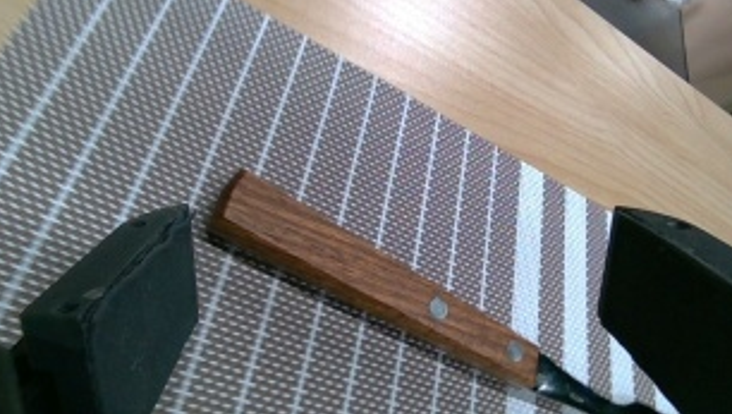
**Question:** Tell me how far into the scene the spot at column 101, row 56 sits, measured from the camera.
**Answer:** 12.6 cm

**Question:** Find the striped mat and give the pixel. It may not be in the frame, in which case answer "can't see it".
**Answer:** column 84, row 123

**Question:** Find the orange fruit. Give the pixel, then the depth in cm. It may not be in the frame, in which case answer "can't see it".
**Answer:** can't see it

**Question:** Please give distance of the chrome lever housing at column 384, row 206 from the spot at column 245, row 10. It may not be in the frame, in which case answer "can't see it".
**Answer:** can't see it

